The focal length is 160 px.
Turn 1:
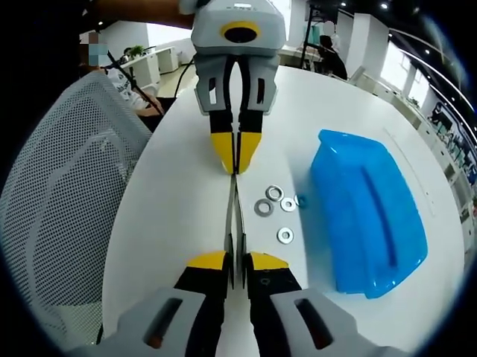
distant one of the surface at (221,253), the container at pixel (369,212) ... the container at pixel (369,212)
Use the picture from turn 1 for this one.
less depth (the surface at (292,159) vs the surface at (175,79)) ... the surface at (292,159)
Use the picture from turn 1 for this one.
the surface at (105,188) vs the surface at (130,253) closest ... the surface at (130,253)
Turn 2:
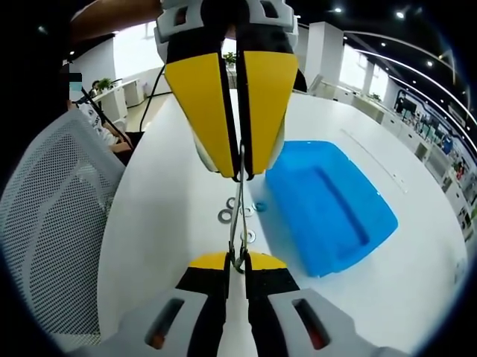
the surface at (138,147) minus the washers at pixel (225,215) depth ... 103 mm
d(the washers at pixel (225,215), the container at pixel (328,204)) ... 139 mm
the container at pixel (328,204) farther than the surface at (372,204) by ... 45 mm
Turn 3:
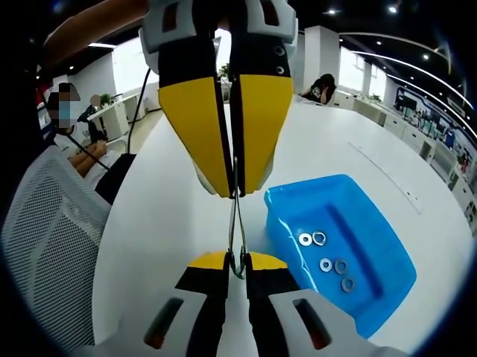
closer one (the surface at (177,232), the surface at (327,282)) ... the surface at (327,282)
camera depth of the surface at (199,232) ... 175 mm
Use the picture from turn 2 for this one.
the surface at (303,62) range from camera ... 3104 mm
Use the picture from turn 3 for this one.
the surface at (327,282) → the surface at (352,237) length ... 70 mm
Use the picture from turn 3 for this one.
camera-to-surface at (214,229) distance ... 178 mm
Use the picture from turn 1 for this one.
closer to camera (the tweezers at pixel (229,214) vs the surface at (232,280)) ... the surface at (232,280)
